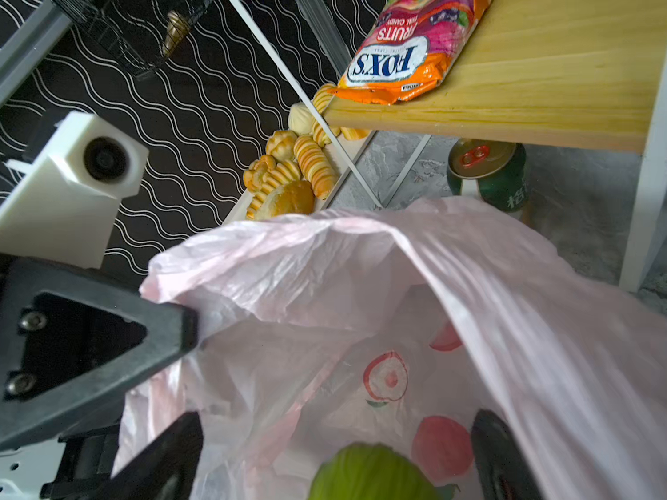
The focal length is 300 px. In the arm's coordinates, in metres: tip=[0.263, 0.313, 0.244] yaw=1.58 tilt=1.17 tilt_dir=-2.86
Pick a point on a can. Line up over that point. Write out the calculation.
Can: pixel (486, 163)
Spot straight below the gripper: (408, 448)
Offset right in the picture ≈ 0.083 m
Offset up in the picture ≈ 0.191 m
Picture right, in the arm's axes = (cos(yaw), sin(yaw)) = (cos(1.58), sin(1.58)) = (-0.009, 1.000)
Picture up, in the arm's axes = (-sin(yaw), cos(yaw)) = (-1.000, -0.009)
Move = offset right · picture right + offset up · picture up = 0.083 · (-0.009, 1.000) + 0.191 · (-1.000, -0.009) = (-0.192, 0.081) m
Target = tip + move = (0.263, 0.313) + (-0.192, 0.081) = (0.071, 0.394) m
Distance to move = √((-0.192)² + 0.081²) = 0.208 m
Lined up before the move (within 0.02 m)? 0.208 ≥ 0.02, so no
